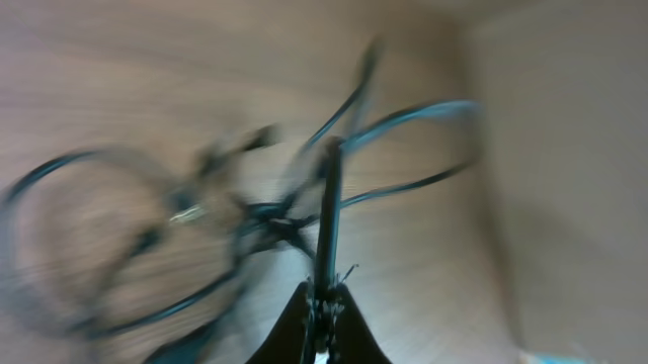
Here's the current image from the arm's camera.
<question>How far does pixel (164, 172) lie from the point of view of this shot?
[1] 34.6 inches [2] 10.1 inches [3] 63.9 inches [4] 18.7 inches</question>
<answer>2</answer>
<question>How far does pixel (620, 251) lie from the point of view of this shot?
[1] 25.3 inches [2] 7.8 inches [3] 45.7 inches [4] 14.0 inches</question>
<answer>1</answer>
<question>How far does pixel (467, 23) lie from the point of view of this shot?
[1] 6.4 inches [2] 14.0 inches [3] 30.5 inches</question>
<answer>3</answer>
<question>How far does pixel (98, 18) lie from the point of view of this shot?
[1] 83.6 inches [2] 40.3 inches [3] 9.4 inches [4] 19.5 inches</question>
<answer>3</answer>
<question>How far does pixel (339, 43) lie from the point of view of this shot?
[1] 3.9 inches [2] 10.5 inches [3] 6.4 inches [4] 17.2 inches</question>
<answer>4</answer>
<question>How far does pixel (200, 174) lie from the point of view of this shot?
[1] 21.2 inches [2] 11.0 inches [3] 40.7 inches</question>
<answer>2</answer>
